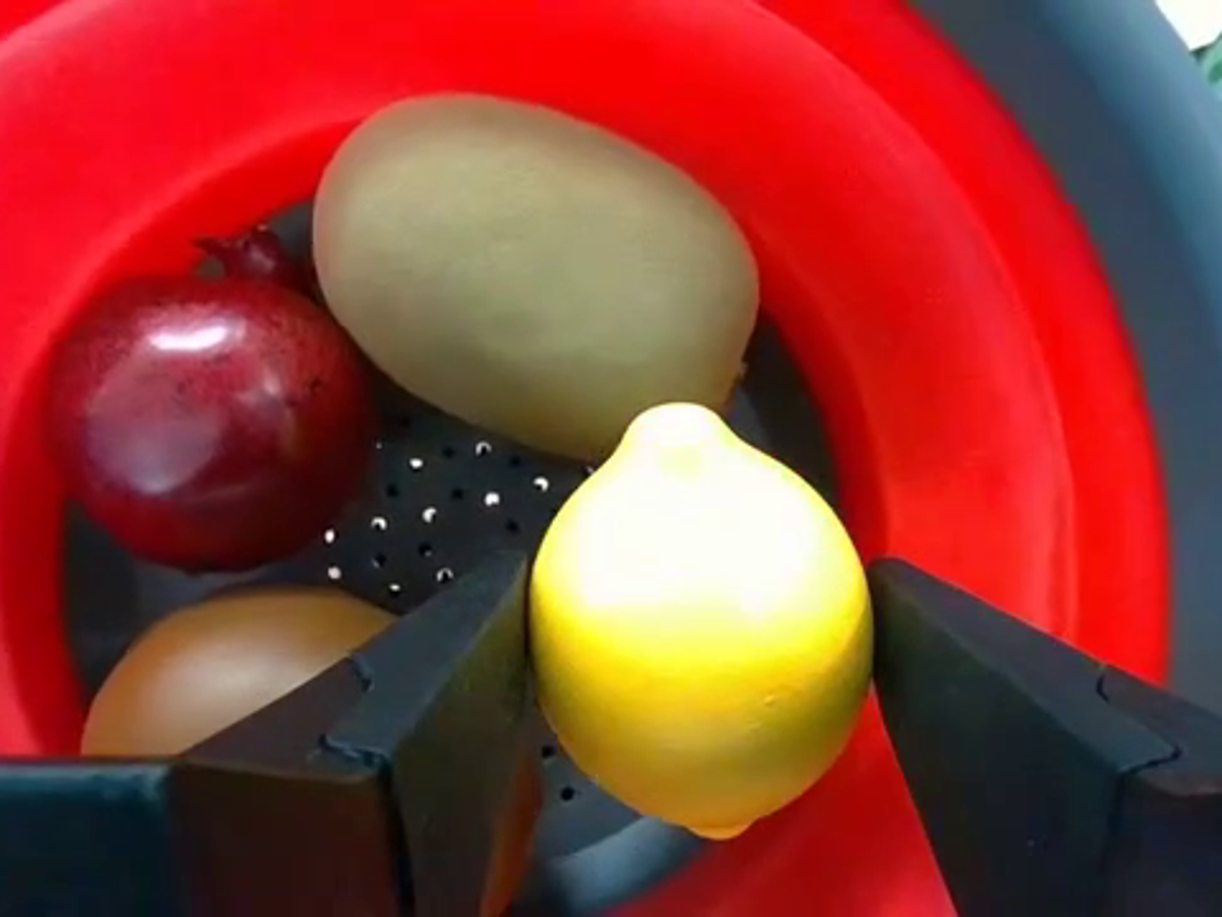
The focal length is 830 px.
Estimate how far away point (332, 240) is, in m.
0.115
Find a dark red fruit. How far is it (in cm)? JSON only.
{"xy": [207, 408], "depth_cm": 11.4}
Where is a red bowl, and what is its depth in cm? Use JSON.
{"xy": [141, 123], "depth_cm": 11.9}
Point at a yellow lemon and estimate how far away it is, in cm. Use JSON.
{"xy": [701, 620], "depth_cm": 8.4}
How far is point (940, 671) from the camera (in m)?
0.086
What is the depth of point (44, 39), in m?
0.107
